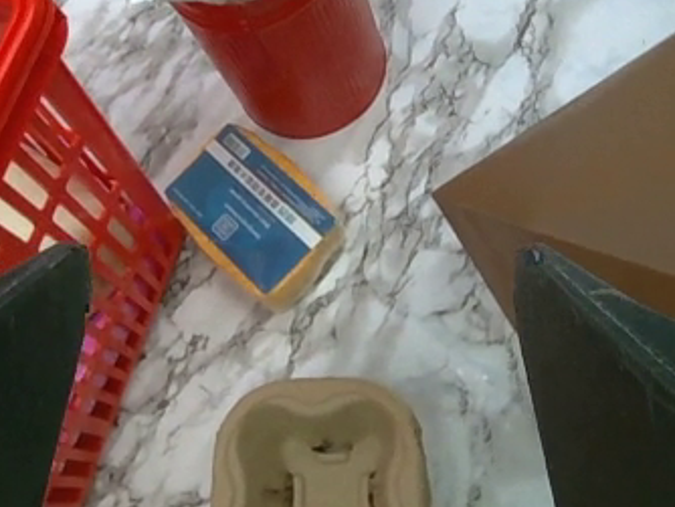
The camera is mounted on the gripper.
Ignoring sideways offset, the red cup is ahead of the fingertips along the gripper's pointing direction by 10 inches.
